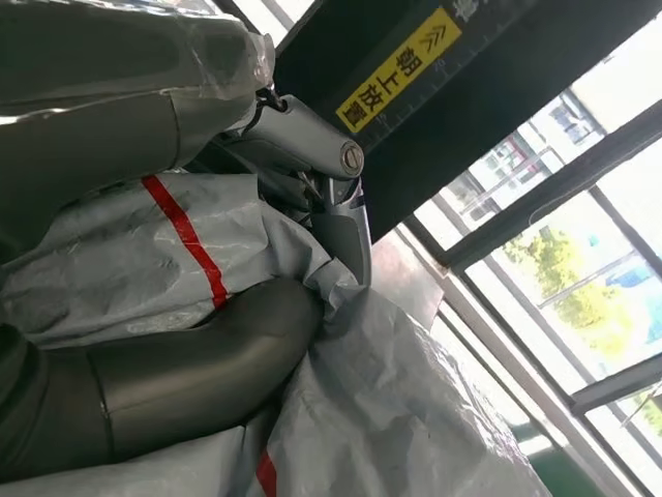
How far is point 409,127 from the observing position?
30.9 cm

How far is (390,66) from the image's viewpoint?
0.30 meters

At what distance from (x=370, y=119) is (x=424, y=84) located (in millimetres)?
43

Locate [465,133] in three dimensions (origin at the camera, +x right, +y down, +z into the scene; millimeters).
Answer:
(90, -77, 298)

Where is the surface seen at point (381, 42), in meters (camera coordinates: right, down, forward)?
(0.033, -0.137, 0.297)

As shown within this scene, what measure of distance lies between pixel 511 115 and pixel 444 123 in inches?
1.65

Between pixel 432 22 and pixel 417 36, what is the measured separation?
12 mm

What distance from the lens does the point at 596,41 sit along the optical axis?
26.0cm

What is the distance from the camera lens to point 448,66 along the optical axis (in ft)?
0.95

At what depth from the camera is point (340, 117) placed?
321mm

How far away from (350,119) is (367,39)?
0.05 meters

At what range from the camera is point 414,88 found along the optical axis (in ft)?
0.98

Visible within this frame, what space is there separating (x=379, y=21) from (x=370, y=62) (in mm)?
26

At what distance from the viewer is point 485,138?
0.29 metres

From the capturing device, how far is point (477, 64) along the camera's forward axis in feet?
0.93

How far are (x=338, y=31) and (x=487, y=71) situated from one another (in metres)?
0.10

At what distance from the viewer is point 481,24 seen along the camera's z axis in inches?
10.85

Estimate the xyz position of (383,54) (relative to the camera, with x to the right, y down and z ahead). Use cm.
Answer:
(3.5, -13.0, 29.9)
